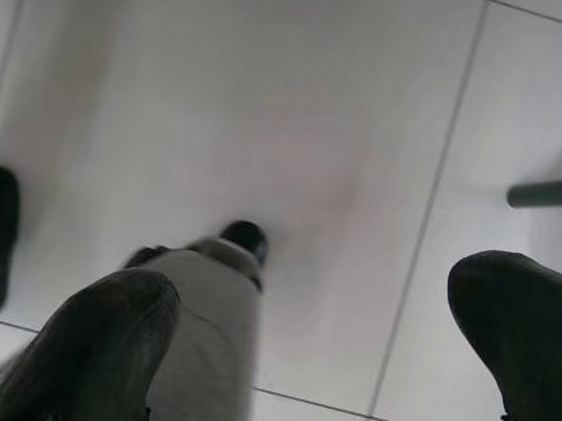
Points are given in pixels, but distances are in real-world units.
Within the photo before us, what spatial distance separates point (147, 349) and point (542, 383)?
0.063 meters

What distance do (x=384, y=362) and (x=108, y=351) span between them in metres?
0.645

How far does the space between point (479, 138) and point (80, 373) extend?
693mm

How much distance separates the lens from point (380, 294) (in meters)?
0.660

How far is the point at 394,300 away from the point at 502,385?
1.948 ft

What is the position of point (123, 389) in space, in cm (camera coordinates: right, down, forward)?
(-2.4, 2.8, 7.4)

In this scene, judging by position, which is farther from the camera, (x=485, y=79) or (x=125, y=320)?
(x=485, y=79)

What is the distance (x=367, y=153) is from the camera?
0.664m

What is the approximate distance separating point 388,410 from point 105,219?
1.504 ft

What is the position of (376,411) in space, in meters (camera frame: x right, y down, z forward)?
(0.130, 0.274, 0.658)

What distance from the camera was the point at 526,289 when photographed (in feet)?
0.265

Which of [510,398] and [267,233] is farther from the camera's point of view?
[267,233]

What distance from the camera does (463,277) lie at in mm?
97

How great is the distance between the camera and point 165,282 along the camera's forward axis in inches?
3.71

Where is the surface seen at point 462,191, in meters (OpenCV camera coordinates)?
(0.249, -0.026, 0.675)

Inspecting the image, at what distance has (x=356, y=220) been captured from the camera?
2.163 feet

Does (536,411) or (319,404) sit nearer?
(536,411)

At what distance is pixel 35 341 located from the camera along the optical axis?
72 mm

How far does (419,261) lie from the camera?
0.667 meters

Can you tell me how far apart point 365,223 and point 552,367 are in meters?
0.595

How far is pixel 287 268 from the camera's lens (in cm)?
64.6
